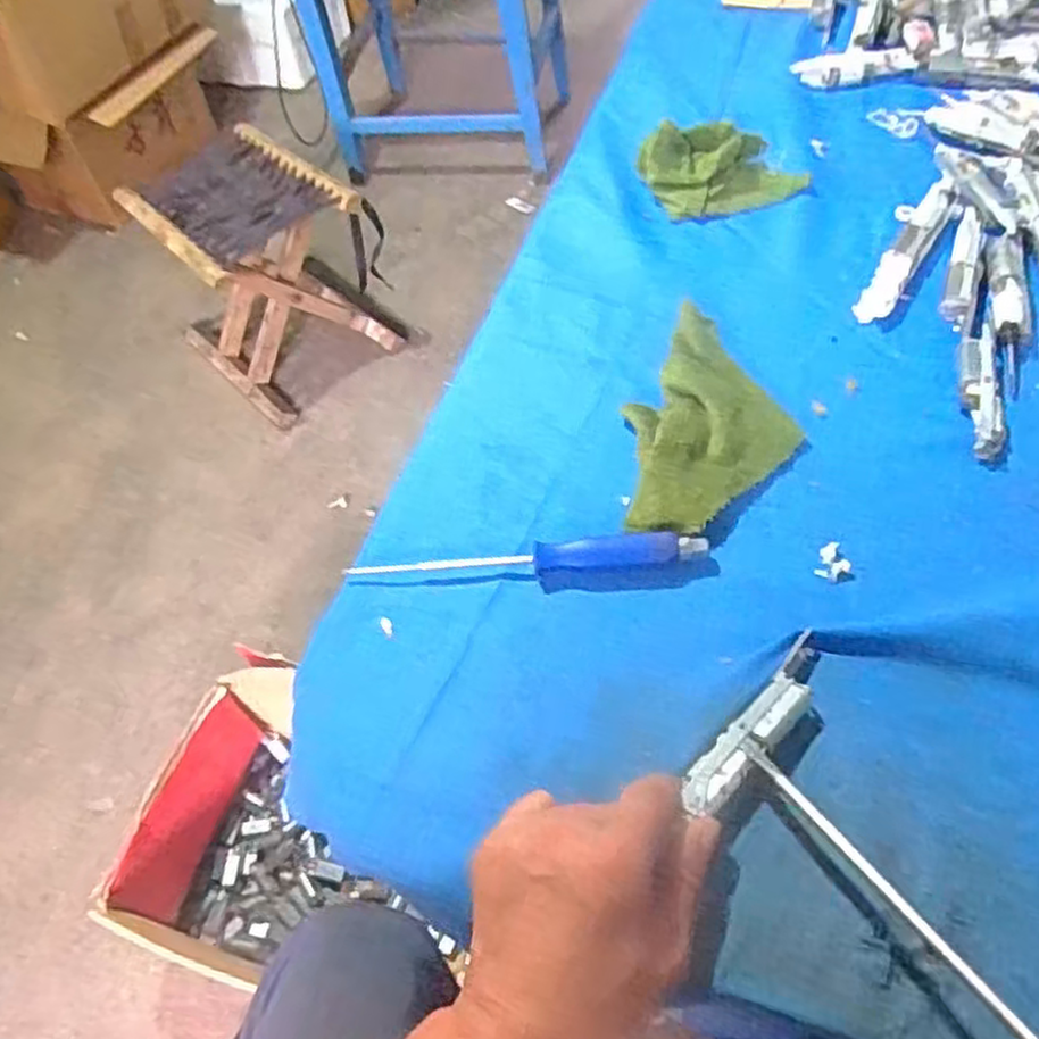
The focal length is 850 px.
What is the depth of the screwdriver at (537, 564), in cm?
45.0
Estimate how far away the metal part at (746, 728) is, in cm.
38.4
